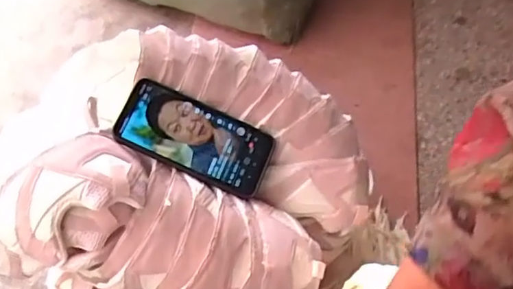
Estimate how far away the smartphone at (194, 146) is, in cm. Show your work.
Edges: (124, 106), (265, 171)
Physical size across the line of sight ~ 16.8 cm
Size in pixels = sqrt((265 - 124)**2 + (171 - 106)**2) = 155 px
Focal length ~ 540 px
Distance from the camera = focal length * physical size / size in pixels = 540 * 16.8 / 155 = 58.5 cm
